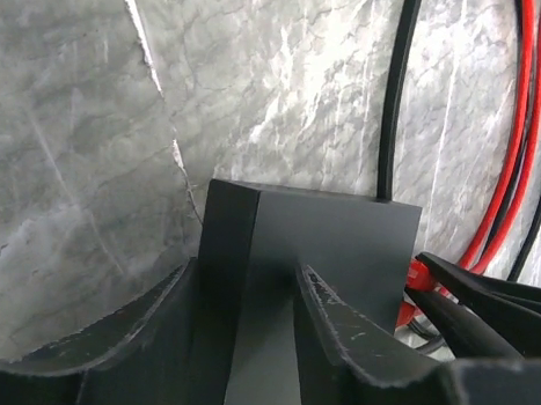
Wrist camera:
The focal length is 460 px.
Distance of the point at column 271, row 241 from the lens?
Approx. 14 cm
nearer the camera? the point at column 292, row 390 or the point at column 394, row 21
The point at column 292, row 390
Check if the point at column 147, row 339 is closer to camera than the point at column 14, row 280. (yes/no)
Yes
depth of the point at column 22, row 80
Approx. 11 cm
